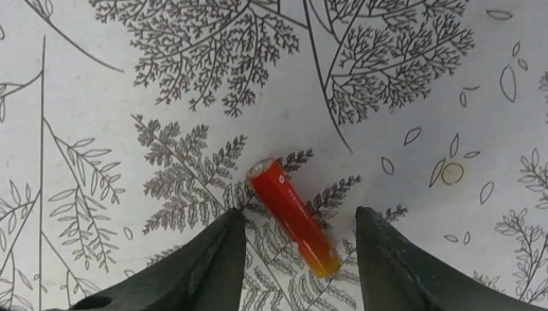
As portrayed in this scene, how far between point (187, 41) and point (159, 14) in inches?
0.40

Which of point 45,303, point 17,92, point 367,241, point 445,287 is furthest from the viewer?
point 45,303

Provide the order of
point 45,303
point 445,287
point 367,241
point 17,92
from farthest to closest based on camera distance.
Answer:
point 45,303 → point 17,92 → point 367,241 → point 445,287

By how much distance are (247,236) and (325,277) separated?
0.105 feet

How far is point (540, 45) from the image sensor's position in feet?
0.419

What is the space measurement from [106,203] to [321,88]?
0.256 ft

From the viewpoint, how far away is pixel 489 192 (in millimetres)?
146

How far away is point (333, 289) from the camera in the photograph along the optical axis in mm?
162

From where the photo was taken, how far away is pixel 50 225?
0.154 meters

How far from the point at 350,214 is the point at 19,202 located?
0.107 m

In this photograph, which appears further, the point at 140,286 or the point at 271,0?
the point at 271,0

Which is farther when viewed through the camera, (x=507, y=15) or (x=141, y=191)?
(x=141, y=191)

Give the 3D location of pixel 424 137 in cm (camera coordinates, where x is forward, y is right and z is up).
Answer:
(13.9, 4.7, 0.6)

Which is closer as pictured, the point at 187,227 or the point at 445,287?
the point at 445,287

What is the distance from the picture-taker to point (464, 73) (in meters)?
0.131

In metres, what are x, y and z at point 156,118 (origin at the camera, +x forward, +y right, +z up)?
(0.139, -0.035, 0.011)

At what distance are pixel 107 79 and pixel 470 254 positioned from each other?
131 mm

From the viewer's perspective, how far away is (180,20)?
12.8 centimetres

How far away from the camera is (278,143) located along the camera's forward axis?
14.1 centimetres

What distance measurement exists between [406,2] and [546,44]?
1.71 inches

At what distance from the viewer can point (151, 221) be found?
0.153 m

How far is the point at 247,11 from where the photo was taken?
127mm

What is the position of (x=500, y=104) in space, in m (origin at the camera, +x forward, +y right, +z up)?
(0.135, 0.069, 0.015)
